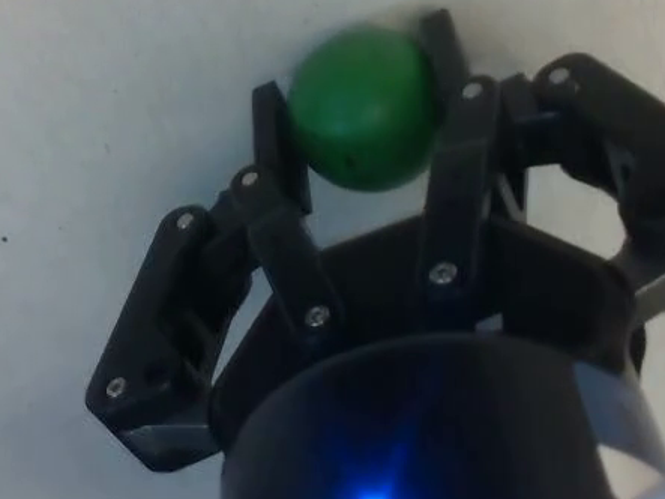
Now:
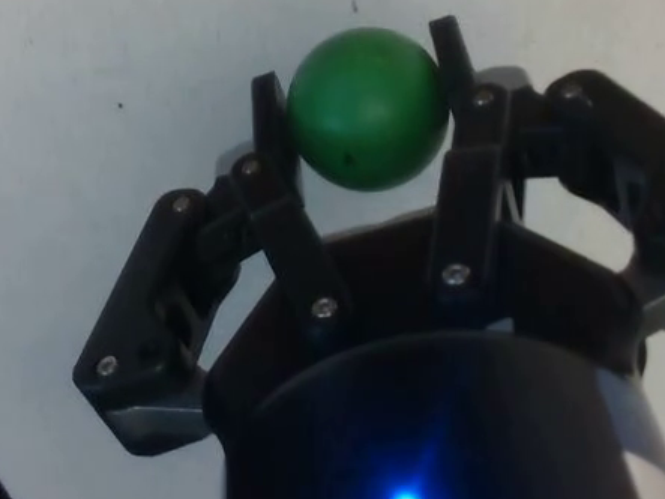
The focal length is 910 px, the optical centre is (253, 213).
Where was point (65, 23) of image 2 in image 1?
out of view
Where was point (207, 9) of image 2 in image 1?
[86, 120]
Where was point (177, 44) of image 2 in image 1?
[57, 163]
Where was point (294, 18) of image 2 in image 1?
[199, 119]
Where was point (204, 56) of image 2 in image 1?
[95, 173]
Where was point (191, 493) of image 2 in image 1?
out of view
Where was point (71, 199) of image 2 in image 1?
out of view
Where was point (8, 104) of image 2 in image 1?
out of view
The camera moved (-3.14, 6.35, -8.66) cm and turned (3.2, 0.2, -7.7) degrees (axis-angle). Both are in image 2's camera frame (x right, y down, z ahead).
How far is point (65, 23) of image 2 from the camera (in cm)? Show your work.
In image 1: out of view, so can't triangulate
Depth ≈ 39.0 cm
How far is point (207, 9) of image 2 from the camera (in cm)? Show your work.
In image 1: (86, 120)
Lens distortion: small
Without the rotation = (86, 120) rotated by (-3.2, -0.2, 7.7) degrees = (94, 149)
Parallax in y = 149 − 9 = 140 px
Pixels from centre = 149 − 213 = -64 px
Depth = (focal length × move down − pixels from centre × move ahead) ÷ parallax = (910 × 6.35 − (-64) × (-8.66)) ÷ 140 = (5778.5 − 554.24) ÷ 140 = 5224.26 ÷ 140 = 37.3 cm
